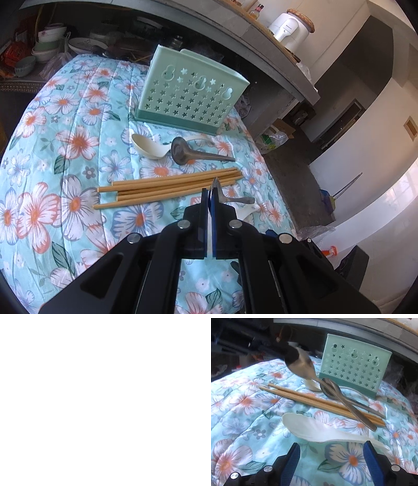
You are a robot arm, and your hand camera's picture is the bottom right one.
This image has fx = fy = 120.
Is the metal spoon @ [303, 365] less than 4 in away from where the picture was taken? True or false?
False
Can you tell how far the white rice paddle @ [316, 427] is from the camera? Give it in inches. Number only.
6.9
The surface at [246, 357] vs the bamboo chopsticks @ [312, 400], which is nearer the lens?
bamboo chopsticks @ [312, 400]
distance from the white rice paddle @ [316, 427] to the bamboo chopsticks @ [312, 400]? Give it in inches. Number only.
3.0
